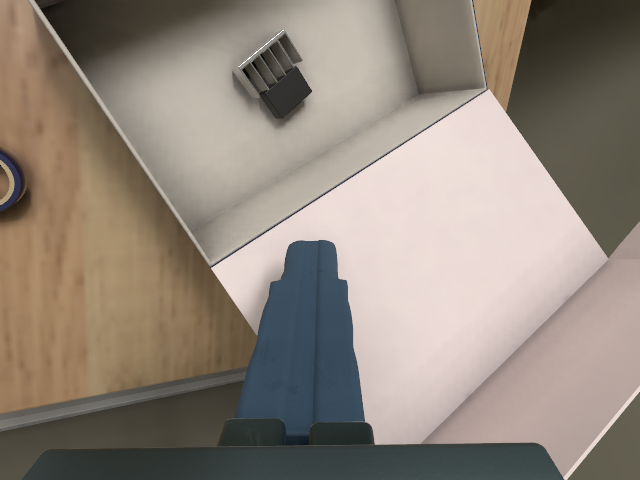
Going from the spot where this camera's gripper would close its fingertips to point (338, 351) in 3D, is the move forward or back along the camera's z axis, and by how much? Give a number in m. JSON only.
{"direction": "back", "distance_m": 0.074}

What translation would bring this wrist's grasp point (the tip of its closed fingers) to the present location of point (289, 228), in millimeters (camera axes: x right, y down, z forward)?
(-14, -14, 40)

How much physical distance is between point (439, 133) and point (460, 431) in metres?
0.180

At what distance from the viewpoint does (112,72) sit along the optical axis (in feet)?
0.681

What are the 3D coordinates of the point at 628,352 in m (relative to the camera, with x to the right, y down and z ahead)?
(0.154, 0.056, 0.182)

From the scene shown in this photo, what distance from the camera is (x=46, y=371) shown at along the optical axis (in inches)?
9.21

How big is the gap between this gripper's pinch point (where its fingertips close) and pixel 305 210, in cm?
5.1

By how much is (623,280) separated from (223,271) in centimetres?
24.6

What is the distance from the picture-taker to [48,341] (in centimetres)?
23.0

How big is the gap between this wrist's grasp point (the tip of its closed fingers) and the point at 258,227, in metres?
0.056

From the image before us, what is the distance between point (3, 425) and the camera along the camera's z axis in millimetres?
680

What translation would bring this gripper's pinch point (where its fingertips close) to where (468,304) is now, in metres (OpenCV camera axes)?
(0.096, 0.032, 0.057)

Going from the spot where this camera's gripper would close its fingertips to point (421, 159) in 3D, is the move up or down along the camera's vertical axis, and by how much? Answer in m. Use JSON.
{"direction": "up", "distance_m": 0.060}

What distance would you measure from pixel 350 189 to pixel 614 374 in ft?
0.534

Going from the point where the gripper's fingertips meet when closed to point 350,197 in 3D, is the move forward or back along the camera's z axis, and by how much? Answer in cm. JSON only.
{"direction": "forward", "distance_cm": 5.2}

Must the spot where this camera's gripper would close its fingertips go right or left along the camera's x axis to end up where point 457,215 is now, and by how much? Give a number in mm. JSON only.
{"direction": "right", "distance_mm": 92}

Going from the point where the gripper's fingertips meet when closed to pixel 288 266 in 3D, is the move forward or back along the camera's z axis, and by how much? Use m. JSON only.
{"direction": "back", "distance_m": 0.026}

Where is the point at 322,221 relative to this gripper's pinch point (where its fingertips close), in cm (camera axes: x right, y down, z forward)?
(0.5, -1.9, 4.5)

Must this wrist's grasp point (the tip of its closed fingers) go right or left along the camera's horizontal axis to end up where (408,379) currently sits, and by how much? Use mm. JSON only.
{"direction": "right", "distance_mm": 54}

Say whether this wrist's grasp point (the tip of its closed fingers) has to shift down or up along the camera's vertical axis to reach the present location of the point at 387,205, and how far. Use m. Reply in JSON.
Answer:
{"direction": "up", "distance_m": 0.029}
